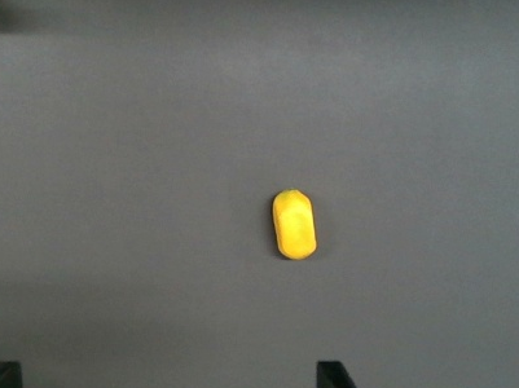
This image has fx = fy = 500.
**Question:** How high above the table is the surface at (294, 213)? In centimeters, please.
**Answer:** It's 5 centimeters up.

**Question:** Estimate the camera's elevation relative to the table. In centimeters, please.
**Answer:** The camera is at 60 centimeters.

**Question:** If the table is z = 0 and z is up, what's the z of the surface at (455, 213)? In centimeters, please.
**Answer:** Its height is 0 centimeters.

